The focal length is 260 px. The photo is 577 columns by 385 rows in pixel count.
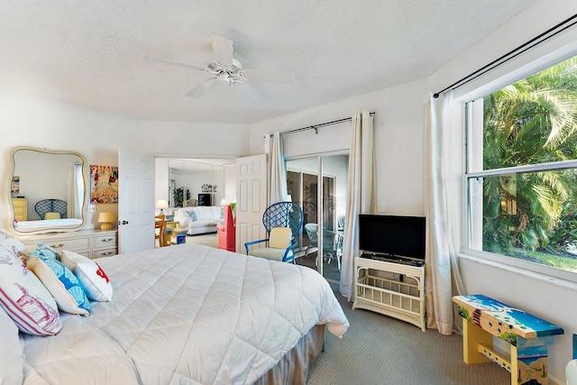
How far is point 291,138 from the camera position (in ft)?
13.9

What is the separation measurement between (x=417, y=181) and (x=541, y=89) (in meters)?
1.26

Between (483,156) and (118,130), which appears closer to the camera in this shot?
(483,156)

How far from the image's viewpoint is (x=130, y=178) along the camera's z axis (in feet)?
12.8

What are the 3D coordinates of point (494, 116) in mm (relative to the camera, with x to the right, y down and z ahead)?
(1861, -684, 2312)

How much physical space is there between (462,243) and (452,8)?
202 centimetres

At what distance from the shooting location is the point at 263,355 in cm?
136

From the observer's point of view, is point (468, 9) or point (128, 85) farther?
point (128, 85)

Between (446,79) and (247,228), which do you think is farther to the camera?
(247,228)

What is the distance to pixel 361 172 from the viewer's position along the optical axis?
324 cm

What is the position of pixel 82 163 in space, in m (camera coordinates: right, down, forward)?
(-3.00, -0.42, 3.72)

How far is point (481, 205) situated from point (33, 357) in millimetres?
3158

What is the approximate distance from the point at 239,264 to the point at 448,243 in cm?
201

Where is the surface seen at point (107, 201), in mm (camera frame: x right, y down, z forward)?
(-2817, 140, 3988)

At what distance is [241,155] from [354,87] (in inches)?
96.0

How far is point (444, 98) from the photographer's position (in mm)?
2541

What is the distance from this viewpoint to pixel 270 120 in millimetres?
4527

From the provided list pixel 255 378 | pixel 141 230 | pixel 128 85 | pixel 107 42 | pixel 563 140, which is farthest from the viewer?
pixel 141 230

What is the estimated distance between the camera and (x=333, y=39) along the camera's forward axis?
219 centimetres

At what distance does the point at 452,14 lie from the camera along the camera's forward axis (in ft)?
6.20

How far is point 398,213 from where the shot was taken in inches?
120

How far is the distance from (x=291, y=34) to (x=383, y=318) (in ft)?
9.49

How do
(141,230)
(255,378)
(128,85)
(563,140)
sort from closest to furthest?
(255,378), (563,140), (128,85), (141,230)
